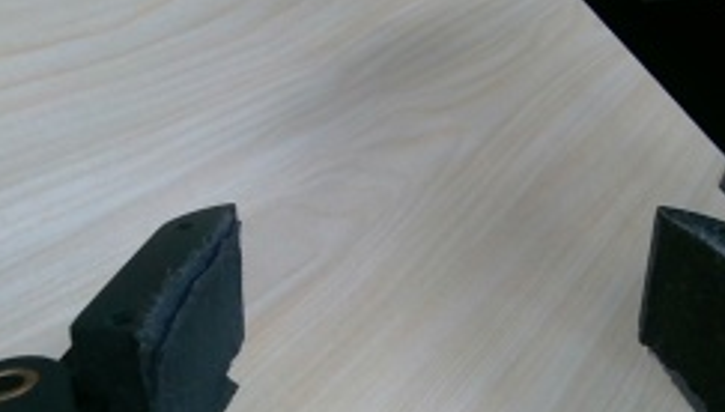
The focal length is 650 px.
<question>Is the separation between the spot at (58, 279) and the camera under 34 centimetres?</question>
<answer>Yep.</answer>
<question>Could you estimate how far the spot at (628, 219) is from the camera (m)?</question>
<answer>0.387 metres.</answer>
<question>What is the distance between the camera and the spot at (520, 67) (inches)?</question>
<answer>16.4 inches.</answer>
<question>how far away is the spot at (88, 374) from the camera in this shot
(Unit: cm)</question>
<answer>6.5 centimetres.</answer>
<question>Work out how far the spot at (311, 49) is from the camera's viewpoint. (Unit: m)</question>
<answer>0.339 metres.</answer>
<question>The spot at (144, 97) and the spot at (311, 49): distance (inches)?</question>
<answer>3.8 inches.</answer>
